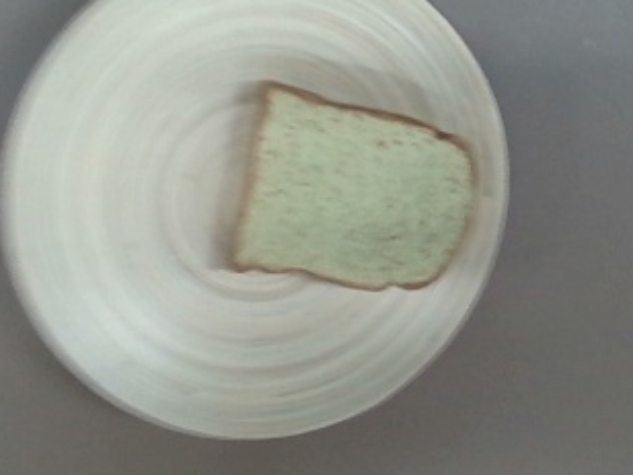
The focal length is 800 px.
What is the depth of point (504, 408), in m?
0.611
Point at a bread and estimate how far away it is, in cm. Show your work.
Pixel: (360, 196)
Endpoints: (250, 175), (470, 216)
Apparent size = sqrt((470 - 250)^2 + (216 - 175)^2) = 224 px
True size ≈ 13.9 cm
Distance = focal length * true size / apparent size = 800 * 13.9 / 224 = 49.6 cm
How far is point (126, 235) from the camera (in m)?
0.473
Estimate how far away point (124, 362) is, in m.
0.487
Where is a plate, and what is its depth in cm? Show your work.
Pixel: (132, 124)
Endpoints: (1, 189), (506, 189)
Apparent size = 506 - 1 = 505 px
True size ≈ 30.2 cm
Distance = focal length * true size / apparent size = 800 * 30.2 / 505 = 47.8 cm
